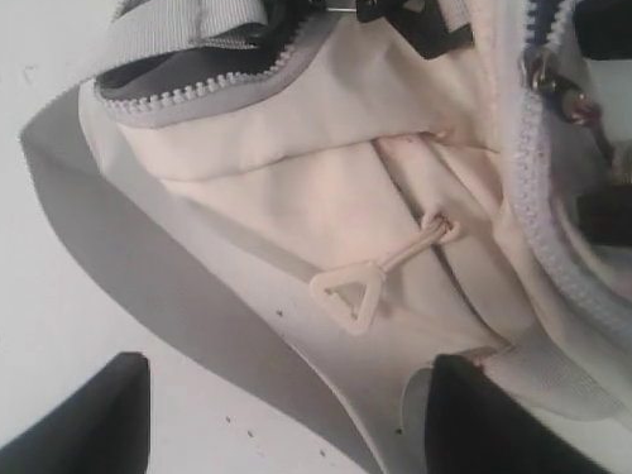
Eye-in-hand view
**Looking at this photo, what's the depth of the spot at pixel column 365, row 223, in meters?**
0.183 m

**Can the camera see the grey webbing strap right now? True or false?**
true

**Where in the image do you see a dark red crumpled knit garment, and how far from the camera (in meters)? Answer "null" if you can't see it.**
null

